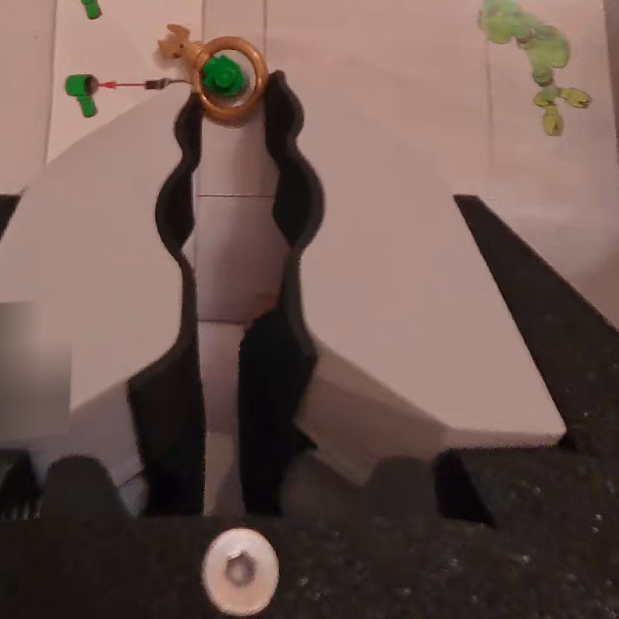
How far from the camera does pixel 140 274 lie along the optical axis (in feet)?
0.264

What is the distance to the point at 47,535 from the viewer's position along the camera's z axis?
2.22 inches

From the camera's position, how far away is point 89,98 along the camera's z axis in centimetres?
13.5

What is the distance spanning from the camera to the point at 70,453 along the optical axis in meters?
0.068

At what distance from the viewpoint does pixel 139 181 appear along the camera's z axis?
0.301ft

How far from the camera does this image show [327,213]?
0.090 m

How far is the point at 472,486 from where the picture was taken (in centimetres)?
6.8

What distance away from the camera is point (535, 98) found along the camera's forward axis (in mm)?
137
